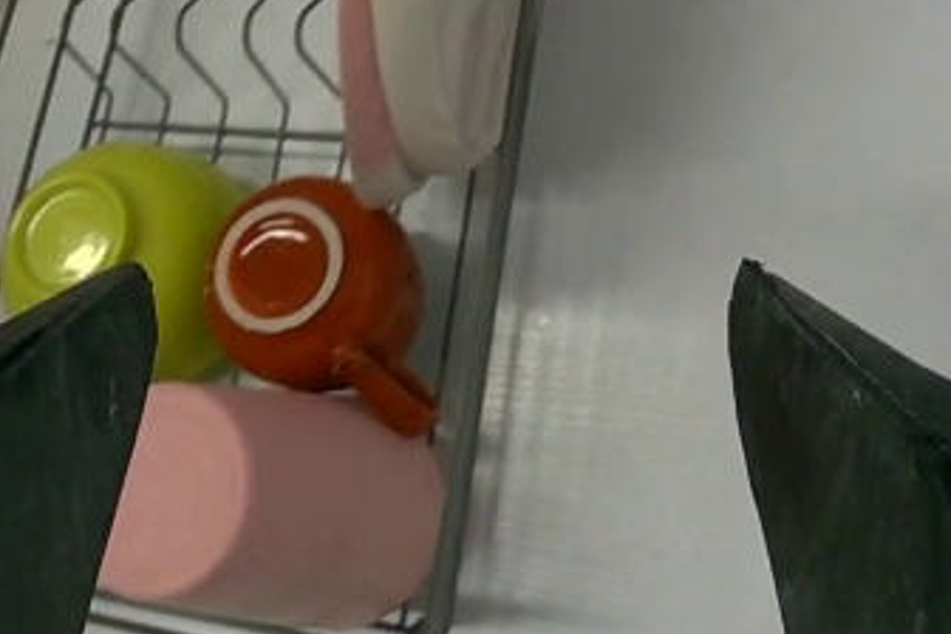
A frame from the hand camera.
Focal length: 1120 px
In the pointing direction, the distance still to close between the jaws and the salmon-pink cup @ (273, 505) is 0.044 m.
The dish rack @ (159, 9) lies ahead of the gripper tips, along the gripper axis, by 0.334 m.
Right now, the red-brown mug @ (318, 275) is 0.256 m from the gripper tips.
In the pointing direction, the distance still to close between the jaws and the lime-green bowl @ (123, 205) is 0.181 m.
